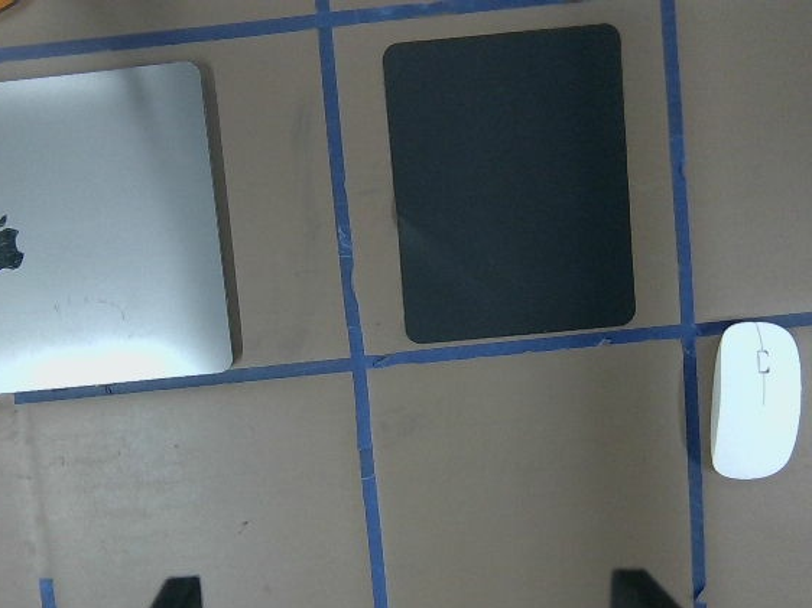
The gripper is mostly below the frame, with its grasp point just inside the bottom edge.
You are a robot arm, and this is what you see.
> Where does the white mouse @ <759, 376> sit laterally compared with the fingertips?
Right 0.271 m
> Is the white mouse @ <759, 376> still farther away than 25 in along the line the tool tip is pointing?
No
